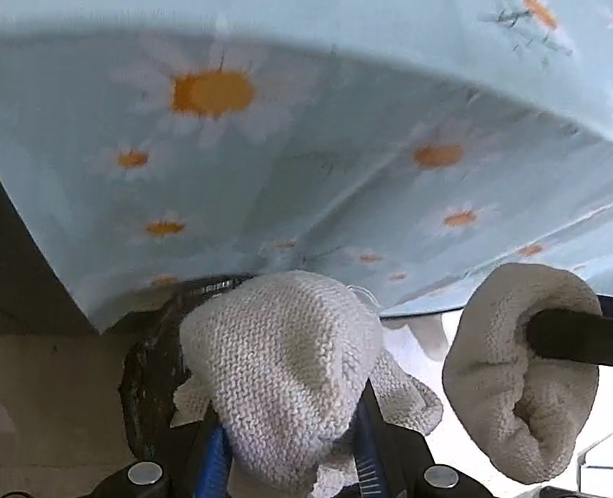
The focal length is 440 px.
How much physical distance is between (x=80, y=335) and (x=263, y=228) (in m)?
0.707

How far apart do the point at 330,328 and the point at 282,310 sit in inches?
0.50

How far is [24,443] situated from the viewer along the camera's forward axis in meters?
0.695

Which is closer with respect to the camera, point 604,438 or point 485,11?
point 485,11

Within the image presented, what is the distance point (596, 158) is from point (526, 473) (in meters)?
0.165

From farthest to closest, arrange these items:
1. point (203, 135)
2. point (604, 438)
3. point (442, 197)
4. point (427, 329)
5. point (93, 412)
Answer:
1. point (604, 438)
2. point (427, 329)
3. point (93, 412)
4. point (442, 197)
5. point (203, 135)

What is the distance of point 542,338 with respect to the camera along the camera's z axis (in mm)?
138

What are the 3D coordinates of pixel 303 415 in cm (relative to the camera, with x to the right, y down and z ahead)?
(-0.1, 3.6, 9.2)

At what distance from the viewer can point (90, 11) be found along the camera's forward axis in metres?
0.092

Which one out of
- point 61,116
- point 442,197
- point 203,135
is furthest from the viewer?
point 442,197

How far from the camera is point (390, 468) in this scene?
0.079 m

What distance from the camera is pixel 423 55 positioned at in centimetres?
13.0

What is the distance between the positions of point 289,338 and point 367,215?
17.3 cm

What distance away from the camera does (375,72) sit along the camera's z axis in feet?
0.427

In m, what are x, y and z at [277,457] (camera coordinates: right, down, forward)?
(-0.006, 0.046, 0.091)

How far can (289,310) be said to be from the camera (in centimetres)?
10.6

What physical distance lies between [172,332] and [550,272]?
333 mm

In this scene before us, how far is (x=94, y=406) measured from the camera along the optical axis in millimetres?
775

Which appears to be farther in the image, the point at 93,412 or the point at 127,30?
the point at 93,412

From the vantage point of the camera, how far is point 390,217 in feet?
0.874

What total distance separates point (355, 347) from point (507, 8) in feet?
0.555

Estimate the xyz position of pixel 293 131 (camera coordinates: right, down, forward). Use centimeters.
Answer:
(-0.5, -4.4, 16.2)

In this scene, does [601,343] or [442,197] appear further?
[442,197]
